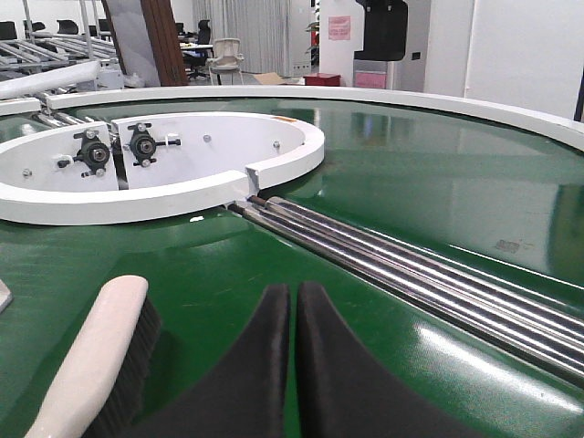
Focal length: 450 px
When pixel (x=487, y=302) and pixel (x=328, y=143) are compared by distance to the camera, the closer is pixel (x=487, y=302).
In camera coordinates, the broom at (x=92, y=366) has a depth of 273 millimeters.
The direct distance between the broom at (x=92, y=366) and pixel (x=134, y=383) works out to 56 millimeters.
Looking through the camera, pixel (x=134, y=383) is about 320 millimeters away.
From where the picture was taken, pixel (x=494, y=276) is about 463 millimeters away.
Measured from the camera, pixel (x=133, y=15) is 2023 millimeters away.
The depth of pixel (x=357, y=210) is 645 millimeters.
